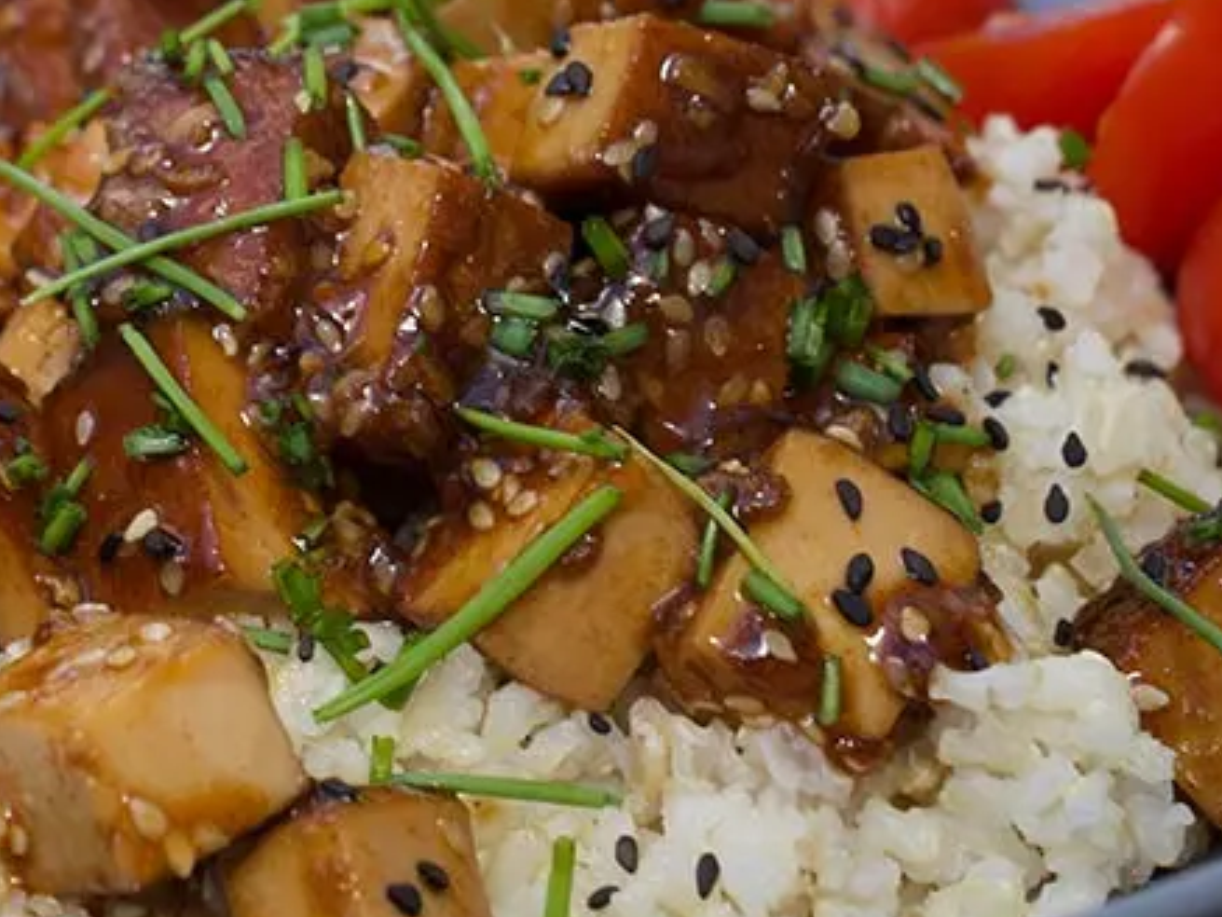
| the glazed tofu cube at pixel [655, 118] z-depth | 42.1 centimetres |
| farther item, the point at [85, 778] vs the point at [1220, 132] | the point at [1220, 132] |
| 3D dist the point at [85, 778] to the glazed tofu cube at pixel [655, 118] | 8.2 centimetres |
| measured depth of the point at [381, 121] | 43.1 centimetres |
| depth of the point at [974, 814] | 39.8 centimetres |
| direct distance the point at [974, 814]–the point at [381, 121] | 8.2 centimetres |
